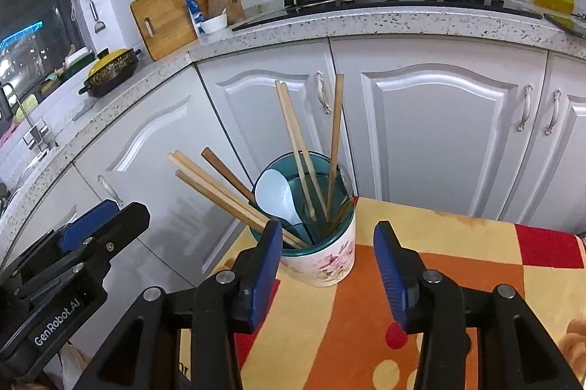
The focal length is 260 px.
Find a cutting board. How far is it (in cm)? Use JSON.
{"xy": [161, 15], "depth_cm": 71.9}
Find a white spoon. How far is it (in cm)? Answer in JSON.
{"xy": [274, 198], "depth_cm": 29.5}
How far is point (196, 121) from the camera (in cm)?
72.2
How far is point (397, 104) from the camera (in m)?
0.52
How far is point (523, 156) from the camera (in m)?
0.45
